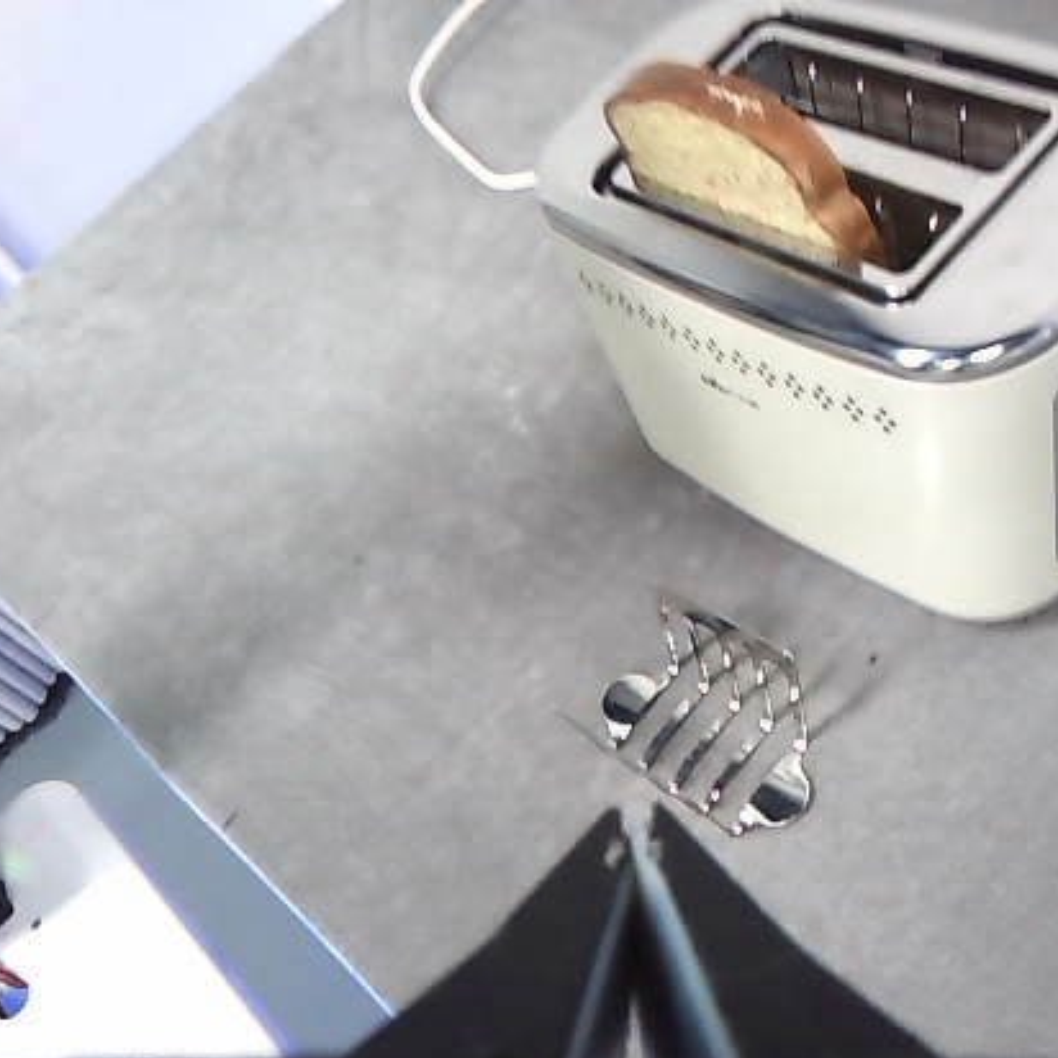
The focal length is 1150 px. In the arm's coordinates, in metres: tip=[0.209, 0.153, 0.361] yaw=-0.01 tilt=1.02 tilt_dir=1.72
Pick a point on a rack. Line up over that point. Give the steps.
Rack: at (712, 720)
Spot straight below the gripper: below the image
Gap right in the image ≈ -0.049 m
Gap up in the image ≈ 0.223 m
Image right, in the arm's axes = (cos(yaw), sin(yaw)) = (cos(-0.01), sin(-0.01)) = (1.000, -0.010)
Image up, in the arm's axes = (-sin(yaw), cos(yaw)) = (0.010, 1.000)
Move = gap right · image right + gap up · image up = -0.049 · (1.000, -0.010) + 0.223 · (0.010, 1.000) = (-0.047, 0.223) m
New position = tip + move = (0.209, 0.153) + (-0.047, 0.223) = (0.162, 0.376) m
Distance to move = √((-0.047)² + 0.223²) = 0.228 m
Lined up before the move (within 0.02 m)? 0.228 ≥ 0.02, so no
